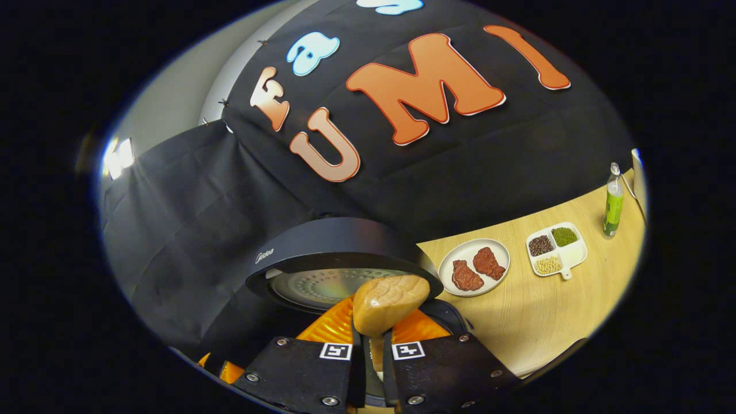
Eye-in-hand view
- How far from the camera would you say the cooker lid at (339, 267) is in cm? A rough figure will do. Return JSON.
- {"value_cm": 13}
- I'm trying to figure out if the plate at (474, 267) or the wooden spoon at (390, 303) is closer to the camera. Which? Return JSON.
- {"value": "wooden spoon"}
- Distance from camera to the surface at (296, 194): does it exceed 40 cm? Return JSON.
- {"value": true}
